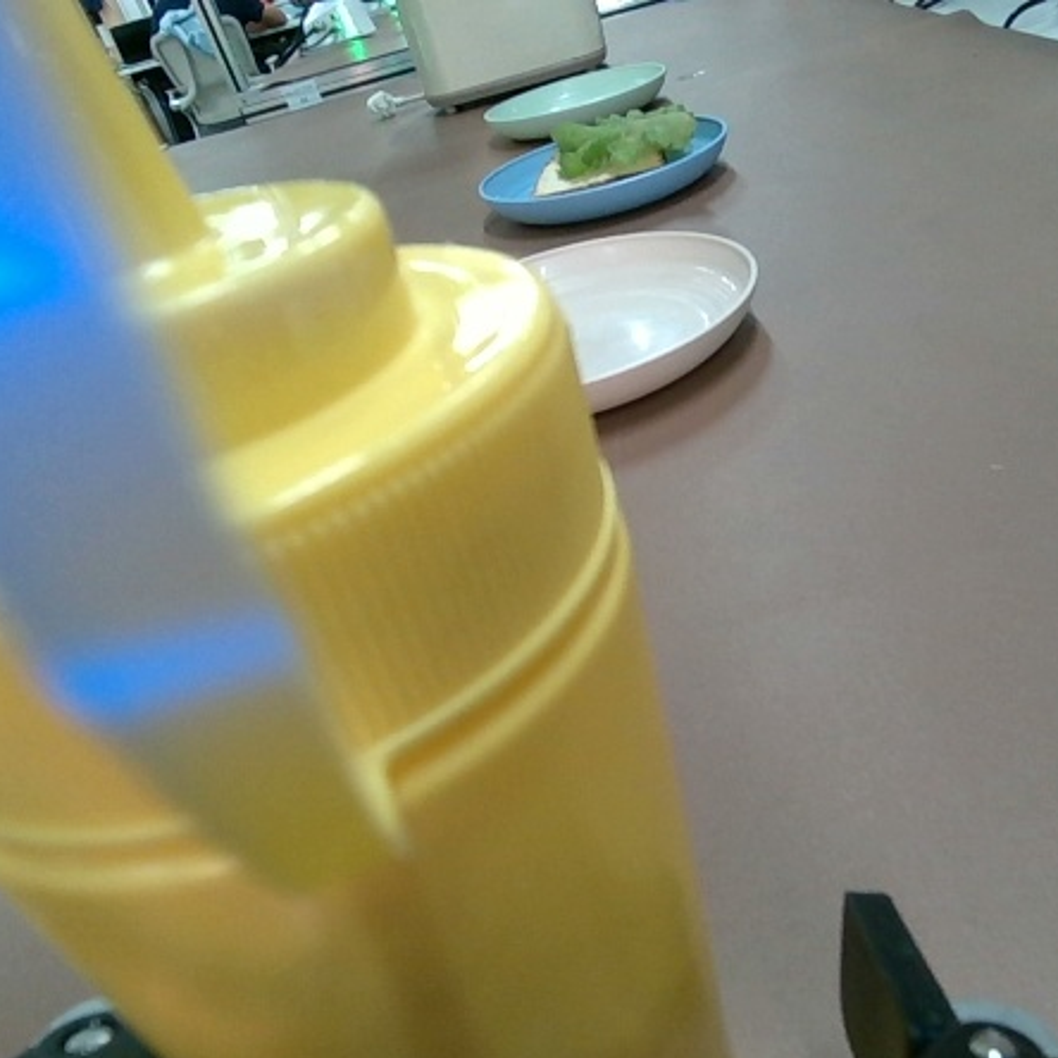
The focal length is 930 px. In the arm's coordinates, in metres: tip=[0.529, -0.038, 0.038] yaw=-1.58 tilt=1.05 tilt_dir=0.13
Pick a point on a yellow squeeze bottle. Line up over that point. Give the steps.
Yellow squeeze bottle: pixel (484, 975)
Spot straight below the gripper: (640, 1030)
Gap right in the image: about 0.010 m (measured parallel to the ground, though from here the point appears left of the landing spot)
Gap up in the image: about -0.048 m (measured parallel to the ground, though from here the point appears above the landing spot)
Image right, in the arm's axes = (cos(yaw), sin(yaw)) = (cos(-1.58), sin(-1.58)) = (-0.009, -1.000)
Image up, in the arm's axes = (-sin(yaw), cos(yaw)) = (1.000, -0.009)
Move = gap right * image right + gap up * image up = 0.010 * (-0.009, -1.000) + (-0.048) * (1.000, -0.009) = (-0.048, -0.010) m
Target = tip + move = (0.529, -0.038) + (-0.048, -0.010) = (0.481, -0.048) m
Distance to move = sqrt((-0.048)^2 + (-0.010)^2) = 0.049 m
Lined up before moving (within 0.02 m)? 0.049 >= 0.02, so no
